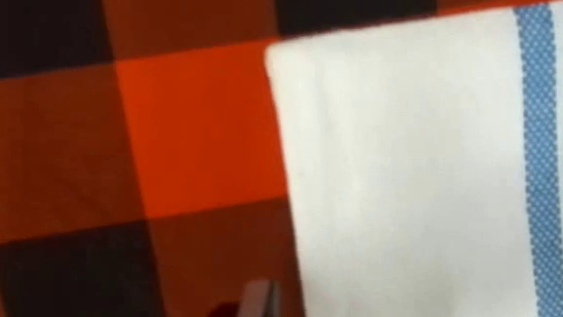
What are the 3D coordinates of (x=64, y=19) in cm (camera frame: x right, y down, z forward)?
(-5.2, -3.3, 18.3)

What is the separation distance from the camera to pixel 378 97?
184 mm

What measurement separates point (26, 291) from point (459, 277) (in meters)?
0.116

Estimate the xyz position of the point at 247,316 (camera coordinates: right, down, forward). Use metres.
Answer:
(-0.006, 0.030, 0.135)

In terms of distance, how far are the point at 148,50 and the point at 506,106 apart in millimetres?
92

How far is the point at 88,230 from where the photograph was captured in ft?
0.627

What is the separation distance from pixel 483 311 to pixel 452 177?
40 mm

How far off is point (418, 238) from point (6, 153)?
0.356 ft

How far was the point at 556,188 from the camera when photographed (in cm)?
19.0

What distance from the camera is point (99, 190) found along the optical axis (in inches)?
7.46

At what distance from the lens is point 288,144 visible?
0.611ft

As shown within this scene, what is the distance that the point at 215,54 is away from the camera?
18.5 cm

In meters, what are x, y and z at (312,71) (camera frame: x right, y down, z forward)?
(0.008, -0.022, 0.183)

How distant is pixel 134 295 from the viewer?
0.194 metres

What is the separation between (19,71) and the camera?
0.604ft

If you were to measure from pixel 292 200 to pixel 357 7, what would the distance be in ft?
0.171

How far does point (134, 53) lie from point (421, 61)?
0.236 feet

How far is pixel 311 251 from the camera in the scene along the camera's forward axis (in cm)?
19.1
